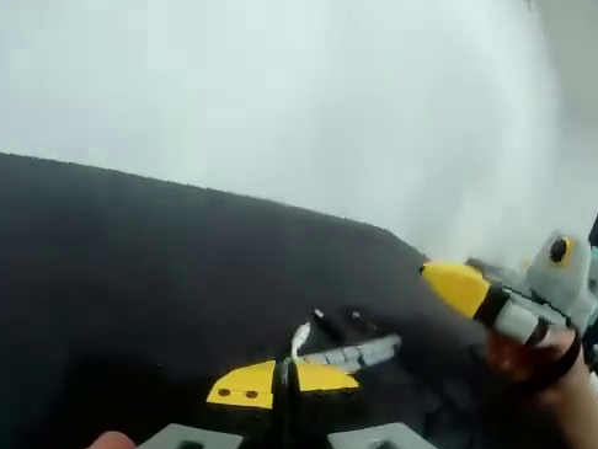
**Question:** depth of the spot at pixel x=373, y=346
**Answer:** Roughly 18.6 centimetres

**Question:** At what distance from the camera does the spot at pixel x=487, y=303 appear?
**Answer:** Roughly 13.4 centimetres

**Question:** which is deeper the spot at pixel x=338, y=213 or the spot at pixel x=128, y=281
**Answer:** The spot at pixel x=338, y=213

